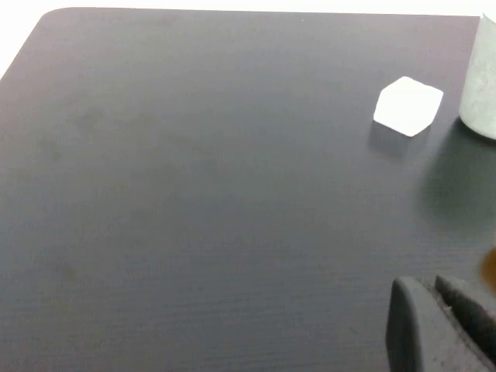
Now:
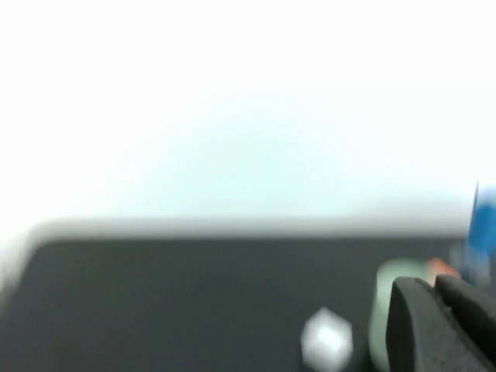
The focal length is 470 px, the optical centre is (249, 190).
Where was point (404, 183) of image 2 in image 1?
out of view
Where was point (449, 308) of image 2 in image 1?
on the gripper
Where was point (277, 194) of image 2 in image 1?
out of view
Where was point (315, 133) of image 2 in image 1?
out of view
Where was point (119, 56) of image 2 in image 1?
out of view
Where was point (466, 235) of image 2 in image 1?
out of view
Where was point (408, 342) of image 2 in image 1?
on the gripper
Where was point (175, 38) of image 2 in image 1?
out of view
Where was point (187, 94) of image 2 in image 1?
out of view
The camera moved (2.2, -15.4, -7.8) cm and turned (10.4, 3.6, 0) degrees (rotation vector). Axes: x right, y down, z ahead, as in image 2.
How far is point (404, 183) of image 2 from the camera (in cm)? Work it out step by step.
In image 1: out of view, so can't triangulate
Depth by eye ≈ 69.6 cm
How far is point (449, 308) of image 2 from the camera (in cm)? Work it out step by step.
In image 1: it moves with the camera, so can't triangulate
Depth by eye ≈ 9.8 cm
